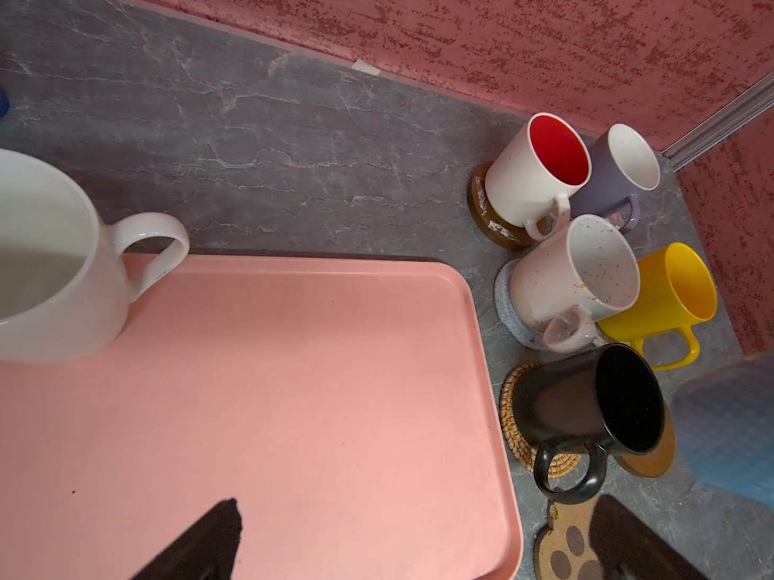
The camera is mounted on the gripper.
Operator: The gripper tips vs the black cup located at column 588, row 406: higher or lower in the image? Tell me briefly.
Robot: In the image, the gripper tips appear lower than the black cup located at column 588, row 406.
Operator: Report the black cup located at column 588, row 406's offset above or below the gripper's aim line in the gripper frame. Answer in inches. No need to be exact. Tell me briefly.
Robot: It's 4 inches down.
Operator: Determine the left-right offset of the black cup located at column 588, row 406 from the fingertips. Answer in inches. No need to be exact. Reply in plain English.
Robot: 5 inches to the right to line up with the black cup located at column 588, row 406.
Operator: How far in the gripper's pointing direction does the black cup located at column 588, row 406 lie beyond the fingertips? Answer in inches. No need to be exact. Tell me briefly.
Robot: 6 inches along the approach axis.
